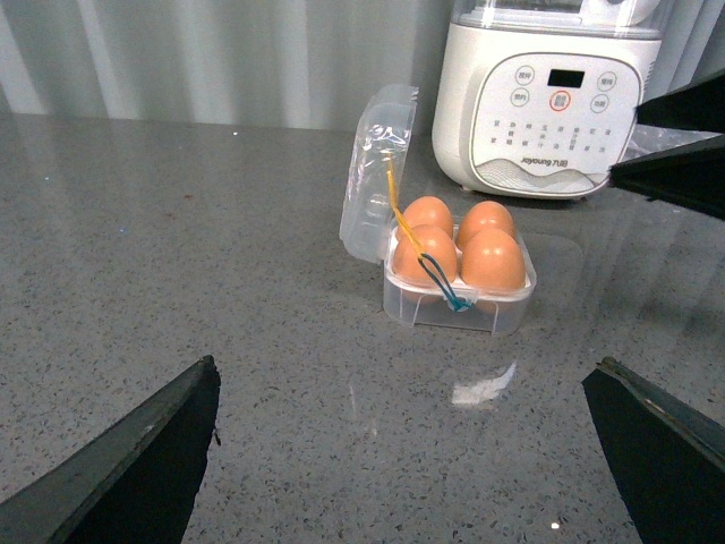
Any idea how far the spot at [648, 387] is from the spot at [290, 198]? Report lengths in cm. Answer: about 42.8cm
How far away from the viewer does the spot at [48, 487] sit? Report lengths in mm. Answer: about 63mm
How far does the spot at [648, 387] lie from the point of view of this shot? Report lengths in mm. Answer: about 87mm
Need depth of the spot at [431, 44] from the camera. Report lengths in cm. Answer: about 64.7cm
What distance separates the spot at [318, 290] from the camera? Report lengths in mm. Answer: about 336mm
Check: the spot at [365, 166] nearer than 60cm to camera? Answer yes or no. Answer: yes
